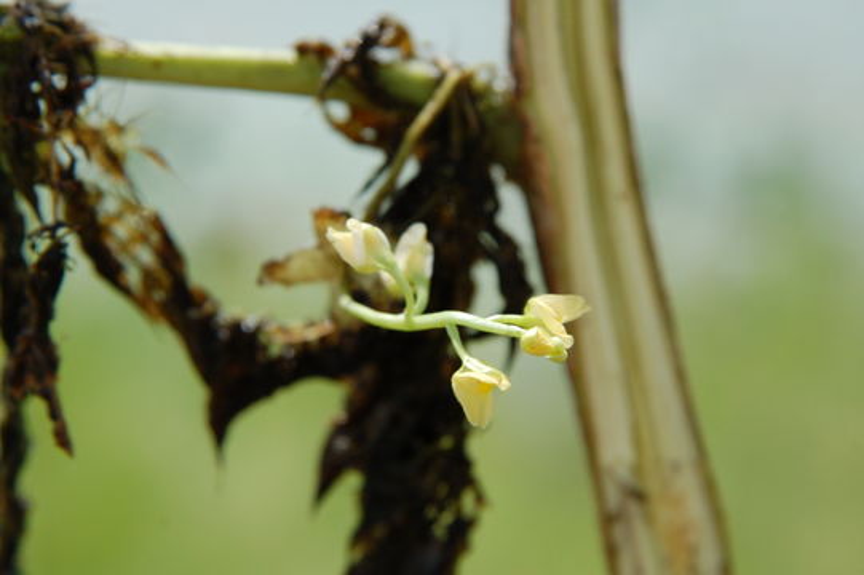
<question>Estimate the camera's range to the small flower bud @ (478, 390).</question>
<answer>It's roughly 208 millimetres from the lens.</answer>
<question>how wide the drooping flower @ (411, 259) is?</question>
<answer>The drooping flower @ (411, 259): about 5 millimetres.</answer>
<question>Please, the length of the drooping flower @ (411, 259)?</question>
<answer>Looks like 10 millimetres.</answer>
